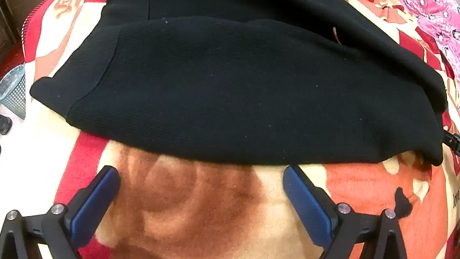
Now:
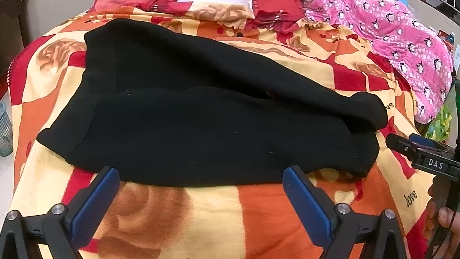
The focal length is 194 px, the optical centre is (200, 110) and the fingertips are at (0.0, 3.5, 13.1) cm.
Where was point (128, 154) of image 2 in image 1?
[164, 108]
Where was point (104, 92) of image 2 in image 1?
[132, 21]
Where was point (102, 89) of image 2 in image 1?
[129, 19]
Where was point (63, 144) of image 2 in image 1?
[64, 97]
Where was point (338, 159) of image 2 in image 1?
[428, 139]
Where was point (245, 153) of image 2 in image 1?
[336, 116]
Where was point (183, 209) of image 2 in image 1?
[250, 203]
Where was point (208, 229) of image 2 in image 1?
[287, 234]
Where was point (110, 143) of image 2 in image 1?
[136, 91]
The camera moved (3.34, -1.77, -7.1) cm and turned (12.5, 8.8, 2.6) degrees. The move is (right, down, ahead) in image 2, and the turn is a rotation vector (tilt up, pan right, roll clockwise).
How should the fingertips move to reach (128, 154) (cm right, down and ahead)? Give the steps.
In image 1: (164, 108)
Lens distortion: small
Without the rotation = (164, 108) rotated by (-12.5, -8.8, -2.6) degrees = (132, 154)
Shift in x = 132 - 128 = 4 px, too small to triangulate
Estimated depth: about 18.2 cm
Right of the camera: about -7.2 cm
Down from the camera: about 4.4 cm
From the fingertips = (right, down, depth) - fingertips = (-7.2, 4.4, 18.2) - (0.0, 3.5, 13.1) = (-7.2, 0.9, 5.1) cm
If I closed now, would that point be between the fingertips? no
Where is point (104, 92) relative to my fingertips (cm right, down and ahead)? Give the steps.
In image 1: (132, 21)
Lens distortion: too large to triangulate
Estimated depth: about 25.2 cm
Right of the camera: about -13.7 cm
Down from the camera: about -2.7 cm
From the fingertips = (right, down, depth) - fingertips = (-13.7, -2.7, 25.2) - (0.0, 3.5, 13.1) = (-13.7, -6.2, 12.1) cm
If I closed now, would that point be between the fingertips? no
